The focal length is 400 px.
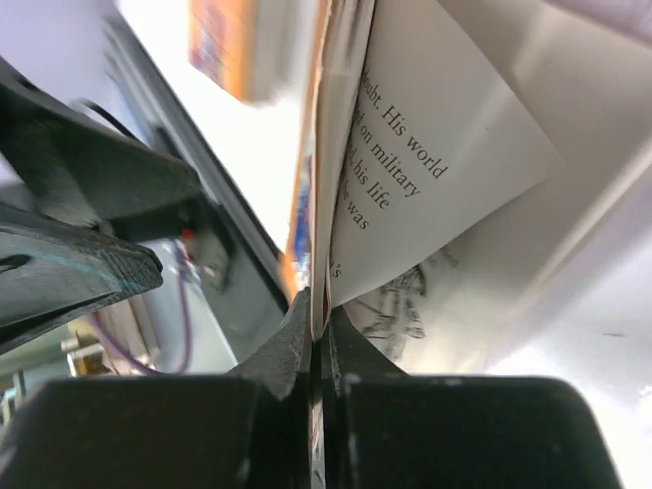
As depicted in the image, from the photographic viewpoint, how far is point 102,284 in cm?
12.4

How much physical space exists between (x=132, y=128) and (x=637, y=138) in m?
0.548

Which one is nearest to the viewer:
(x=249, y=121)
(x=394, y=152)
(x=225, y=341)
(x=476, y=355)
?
(x=394, y=152)

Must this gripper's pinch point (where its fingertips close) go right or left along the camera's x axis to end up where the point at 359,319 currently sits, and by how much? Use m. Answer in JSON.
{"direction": "right", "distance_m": 0.020}

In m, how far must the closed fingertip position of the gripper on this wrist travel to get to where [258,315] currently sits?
0.186

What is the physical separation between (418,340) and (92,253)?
0.142 metres

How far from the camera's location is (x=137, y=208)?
0.638 feet

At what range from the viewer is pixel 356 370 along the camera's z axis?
0.258 ft

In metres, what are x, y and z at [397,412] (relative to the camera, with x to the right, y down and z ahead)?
(0.006, 0.014, 0.033)

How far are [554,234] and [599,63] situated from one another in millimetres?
51

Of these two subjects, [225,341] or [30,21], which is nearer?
[225,341]

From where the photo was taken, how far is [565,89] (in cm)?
11.9

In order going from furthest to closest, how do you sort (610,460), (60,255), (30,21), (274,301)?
(30,21), (274,301), (60,255), (610,460)

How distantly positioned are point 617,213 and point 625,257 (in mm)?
13

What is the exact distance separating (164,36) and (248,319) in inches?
10.92

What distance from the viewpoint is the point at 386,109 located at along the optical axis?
134mm

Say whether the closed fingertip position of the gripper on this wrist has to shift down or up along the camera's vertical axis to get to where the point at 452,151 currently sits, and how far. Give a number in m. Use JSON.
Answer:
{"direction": "up", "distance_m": 0.052}

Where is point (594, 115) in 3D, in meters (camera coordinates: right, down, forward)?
(0.079, -0.038, 0.114)

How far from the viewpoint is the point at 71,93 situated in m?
0.564

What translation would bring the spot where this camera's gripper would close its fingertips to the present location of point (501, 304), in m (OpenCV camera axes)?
(0.069, 0.002, 0.002)

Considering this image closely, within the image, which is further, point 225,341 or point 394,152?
point 225,341

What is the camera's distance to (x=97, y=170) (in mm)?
181

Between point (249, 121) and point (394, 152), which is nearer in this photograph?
point (394, 152)

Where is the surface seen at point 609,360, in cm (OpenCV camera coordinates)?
(9.0, 3.6, 12.5)

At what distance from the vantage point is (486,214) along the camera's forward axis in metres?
0.140

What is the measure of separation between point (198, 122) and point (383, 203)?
0.263 m

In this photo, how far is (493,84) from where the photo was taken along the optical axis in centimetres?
12.3
